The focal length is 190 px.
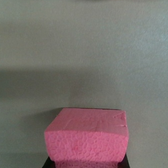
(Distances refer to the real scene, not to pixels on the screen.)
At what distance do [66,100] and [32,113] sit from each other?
3.6cm

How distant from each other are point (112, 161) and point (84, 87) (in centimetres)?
8.2

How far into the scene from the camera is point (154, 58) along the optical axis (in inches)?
7.21

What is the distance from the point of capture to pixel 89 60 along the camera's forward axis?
18.8cm

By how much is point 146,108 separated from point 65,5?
0.127 meters

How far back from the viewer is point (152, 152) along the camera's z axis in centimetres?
19.3

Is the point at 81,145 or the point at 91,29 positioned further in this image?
the point at 91,29

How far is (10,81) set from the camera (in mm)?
196

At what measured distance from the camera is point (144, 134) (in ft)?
0.630

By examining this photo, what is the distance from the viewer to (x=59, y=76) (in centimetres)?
19.1

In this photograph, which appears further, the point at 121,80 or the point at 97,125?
the point at 121,80

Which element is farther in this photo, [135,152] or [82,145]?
[135,152]

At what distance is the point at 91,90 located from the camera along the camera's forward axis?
0.191m

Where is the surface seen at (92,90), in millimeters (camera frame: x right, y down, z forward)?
(9, 6, 191)

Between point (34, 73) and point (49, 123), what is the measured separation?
51mm

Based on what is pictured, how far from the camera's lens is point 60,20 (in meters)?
0.187

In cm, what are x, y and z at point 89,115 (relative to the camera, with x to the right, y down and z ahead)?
(0.5, 2.7, 16.1)

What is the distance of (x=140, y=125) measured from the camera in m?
0.191

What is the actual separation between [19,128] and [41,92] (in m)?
0.043

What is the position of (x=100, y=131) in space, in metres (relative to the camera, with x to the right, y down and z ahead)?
(0.011, 0.032, 0.126)

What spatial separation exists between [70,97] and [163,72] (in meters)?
0.095
